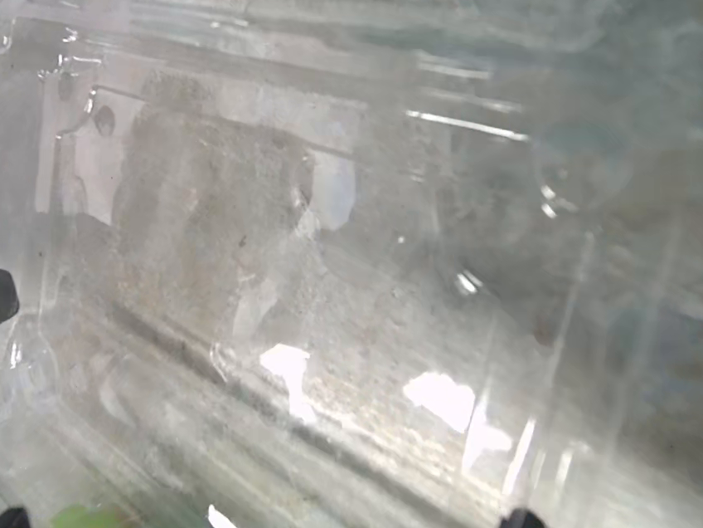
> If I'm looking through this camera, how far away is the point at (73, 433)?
Approximately 23cm.
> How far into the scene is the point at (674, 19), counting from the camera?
Approximately 11cm.
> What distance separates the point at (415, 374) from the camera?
Approximately 14cm.
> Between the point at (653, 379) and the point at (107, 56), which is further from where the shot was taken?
The point at (107, 56).
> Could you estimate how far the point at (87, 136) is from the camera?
Approximately 20cm.
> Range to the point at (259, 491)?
Approximately 18cm.
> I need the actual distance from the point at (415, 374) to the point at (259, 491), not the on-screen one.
Approximately 7cm.
